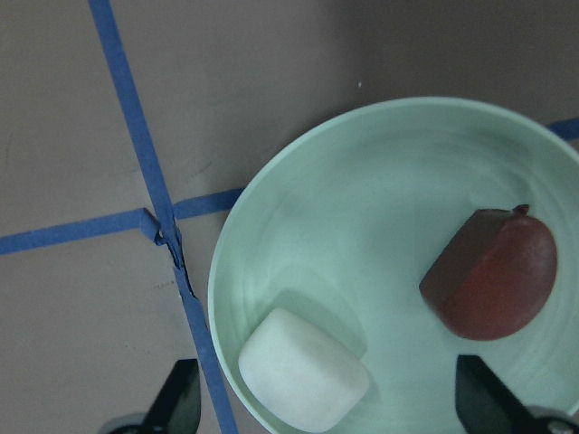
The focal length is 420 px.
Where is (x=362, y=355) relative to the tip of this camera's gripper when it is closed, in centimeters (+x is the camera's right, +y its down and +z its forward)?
(2.7, 1.8, 7.2)

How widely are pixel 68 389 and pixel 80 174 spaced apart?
130 millimetres

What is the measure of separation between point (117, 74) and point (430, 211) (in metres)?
0.169

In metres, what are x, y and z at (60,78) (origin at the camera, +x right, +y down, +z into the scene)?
(-0.114, -0.069, 0.206)

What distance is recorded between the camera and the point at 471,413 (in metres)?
0.133

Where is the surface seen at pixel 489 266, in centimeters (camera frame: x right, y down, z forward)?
(8.4, 2.0, 17.9)

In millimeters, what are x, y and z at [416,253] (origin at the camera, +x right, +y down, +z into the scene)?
(64, 18, 217)

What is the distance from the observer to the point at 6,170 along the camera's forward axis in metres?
0.218

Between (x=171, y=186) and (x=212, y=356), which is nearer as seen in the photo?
(x=171, y=186)

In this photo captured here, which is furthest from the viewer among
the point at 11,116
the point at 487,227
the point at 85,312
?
the point at 85,312

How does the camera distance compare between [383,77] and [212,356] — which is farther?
[212,356]

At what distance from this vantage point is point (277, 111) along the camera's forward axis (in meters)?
0.207

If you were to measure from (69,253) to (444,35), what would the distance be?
222mm

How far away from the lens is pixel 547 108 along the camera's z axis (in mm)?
203

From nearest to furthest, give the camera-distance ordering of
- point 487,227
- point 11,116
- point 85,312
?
1. point 487,227
2. point 11,116
3. point 85,312

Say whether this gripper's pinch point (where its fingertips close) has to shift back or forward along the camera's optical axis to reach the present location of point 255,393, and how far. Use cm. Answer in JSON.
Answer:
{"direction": "forward", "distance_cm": 3.9}

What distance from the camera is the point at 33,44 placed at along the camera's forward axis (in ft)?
0.665

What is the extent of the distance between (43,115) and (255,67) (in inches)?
4.31

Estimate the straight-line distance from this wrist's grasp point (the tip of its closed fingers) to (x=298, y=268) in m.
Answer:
0.068

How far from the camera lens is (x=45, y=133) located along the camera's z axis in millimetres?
213

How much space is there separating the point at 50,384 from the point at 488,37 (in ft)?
0.995

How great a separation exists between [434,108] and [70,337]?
23.0 cm

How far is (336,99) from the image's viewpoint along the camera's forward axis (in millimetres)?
205

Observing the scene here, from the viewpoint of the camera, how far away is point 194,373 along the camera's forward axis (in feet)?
0.457

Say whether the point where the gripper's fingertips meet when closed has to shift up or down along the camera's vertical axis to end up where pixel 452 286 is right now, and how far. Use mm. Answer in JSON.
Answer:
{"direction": "up", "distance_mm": 27}

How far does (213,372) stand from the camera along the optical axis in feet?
0.800
